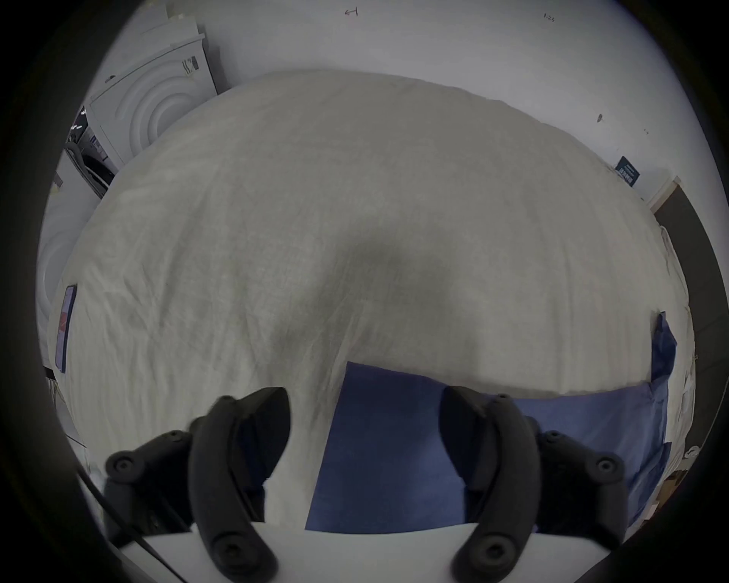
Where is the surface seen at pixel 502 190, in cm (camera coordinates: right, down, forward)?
(15.3, -11.3, 19.0)

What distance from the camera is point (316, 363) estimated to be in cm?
12.4

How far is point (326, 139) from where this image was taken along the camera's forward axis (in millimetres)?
216

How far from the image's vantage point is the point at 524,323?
0.134 m

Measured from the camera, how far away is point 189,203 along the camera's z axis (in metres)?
0.177

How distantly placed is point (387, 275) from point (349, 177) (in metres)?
0.108

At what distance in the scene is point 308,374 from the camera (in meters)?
0.121

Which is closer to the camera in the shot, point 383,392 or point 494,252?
point 383,392

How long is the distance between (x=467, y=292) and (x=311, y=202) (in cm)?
14.5

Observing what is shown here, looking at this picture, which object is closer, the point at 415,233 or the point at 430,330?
the point at 430,330

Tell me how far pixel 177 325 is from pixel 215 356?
51mm

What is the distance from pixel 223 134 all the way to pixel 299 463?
440 millimetres

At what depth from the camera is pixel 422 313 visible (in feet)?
0.447

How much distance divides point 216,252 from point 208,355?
0.086 meters

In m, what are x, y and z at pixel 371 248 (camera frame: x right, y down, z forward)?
(0.004, -0.032, 0.154)

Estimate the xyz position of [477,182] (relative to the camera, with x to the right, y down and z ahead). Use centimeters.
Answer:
(12.1, -11.9, 19.2)

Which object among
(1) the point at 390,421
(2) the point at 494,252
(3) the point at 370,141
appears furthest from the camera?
(3) the point at 370,141

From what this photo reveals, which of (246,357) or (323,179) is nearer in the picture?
(246,357)

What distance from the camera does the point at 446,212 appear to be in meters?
0.171

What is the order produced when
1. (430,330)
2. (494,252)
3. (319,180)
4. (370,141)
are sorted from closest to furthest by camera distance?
(430,330), (494,252), (319,180), (370,141)

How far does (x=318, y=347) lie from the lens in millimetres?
127

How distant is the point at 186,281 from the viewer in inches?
5.59

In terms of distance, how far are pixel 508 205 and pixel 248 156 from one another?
30.3cm
